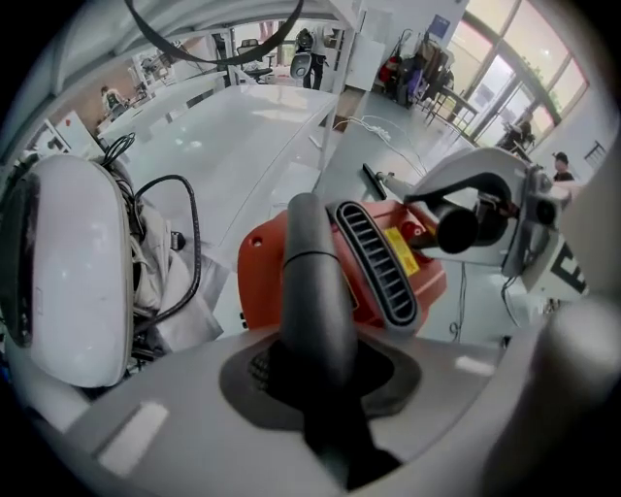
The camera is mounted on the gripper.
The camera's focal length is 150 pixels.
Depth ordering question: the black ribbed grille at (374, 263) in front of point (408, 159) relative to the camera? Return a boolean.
true
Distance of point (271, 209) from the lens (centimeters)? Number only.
76.8
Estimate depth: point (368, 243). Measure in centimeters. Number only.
10.3
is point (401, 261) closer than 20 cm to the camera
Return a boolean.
true
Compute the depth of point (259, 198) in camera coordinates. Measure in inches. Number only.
10.2
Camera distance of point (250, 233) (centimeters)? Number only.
13.7
